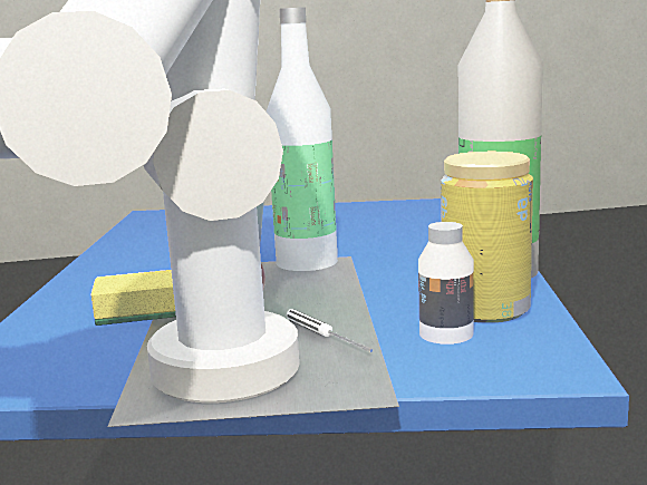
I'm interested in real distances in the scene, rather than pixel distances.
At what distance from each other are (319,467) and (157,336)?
1.175 meters

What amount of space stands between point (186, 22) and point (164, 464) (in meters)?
1.469

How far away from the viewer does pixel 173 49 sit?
0.514 meters

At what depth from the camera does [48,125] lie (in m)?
0.441

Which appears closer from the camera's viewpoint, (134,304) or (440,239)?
(440,239)

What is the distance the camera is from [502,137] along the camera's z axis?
2.744ft

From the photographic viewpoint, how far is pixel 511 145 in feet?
2.750

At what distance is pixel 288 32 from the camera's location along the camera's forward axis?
906mm

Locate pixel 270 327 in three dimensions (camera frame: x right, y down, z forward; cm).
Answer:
(-4.5, 7.3, 68.6)

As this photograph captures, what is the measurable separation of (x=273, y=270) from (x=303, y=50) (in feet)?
0.851

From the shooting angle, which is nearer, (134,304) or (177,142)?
(177,142)

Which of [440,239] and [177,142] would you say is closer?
[177,142]

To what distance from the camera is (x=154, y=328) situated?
0.795m

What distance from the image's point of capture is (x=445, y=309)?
0.713m

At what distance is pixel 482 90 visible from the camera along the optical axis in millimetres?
831

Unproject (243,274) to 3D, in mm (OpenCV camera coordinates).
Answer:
(-63, 26, 636)

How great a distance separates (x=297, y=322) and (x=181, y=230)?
200mm
